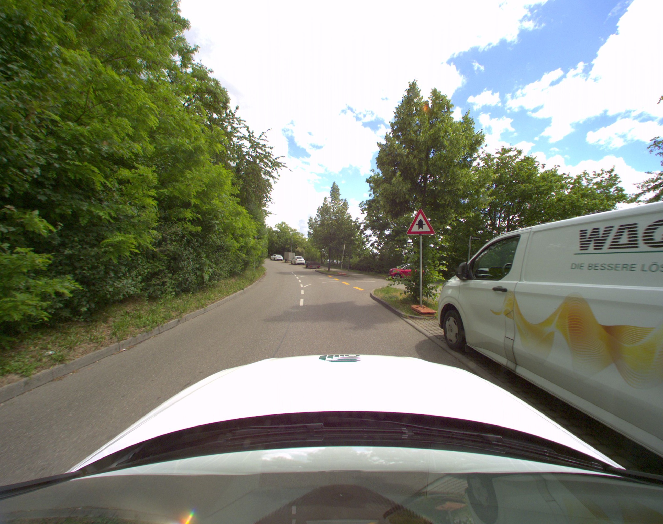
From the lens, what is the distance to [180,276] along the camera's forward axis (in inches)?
264

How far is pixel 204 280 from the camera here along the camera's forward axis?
342 inches

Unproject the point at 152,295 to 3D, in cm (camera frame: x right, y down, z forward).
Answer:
(-448, 84, 605)

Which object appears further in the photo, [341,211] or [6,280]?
[341,211]

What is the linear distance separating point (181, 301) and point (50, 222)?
3999 mm

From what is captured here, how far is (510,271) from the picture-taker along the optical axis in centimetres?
295

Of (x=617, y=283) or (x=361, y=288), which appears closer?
(x=617, y=283)

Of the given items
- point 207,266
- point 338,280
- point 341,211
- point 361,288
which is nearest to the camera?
point 207,266

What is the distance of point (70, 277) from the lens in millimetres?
3520

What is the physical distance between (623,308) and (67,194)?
21.7ft

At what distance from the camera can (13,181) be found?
291cm

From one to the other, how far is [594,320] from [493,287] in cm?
113

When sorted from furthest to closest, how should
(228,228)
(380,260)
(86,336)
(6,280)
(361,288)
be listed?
(380,260), (361,288), (228,228), (86,336), (6,280)

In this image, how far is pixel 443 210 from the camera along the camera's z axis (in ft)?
29.8

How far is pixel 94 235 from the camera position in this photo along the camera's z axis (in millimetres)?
4032

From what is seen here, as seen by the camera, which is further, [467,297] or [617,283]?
[467,297]

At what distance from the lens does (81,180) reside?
3.61 meters

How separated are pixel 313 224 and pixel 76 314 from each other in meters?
23.2

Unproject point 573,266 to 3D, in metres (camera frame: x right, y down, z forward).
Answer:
(2.10, 0.05, 2.20)

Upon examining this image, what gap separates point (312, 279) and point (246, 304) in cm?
1076

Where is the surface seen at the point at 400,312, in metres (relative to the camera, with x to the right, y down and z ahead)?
(1.78, 1.41, 6.83)

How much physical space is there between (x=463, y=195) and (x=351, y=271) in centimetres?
2159

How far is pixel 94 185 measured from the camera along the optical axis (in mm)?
4076
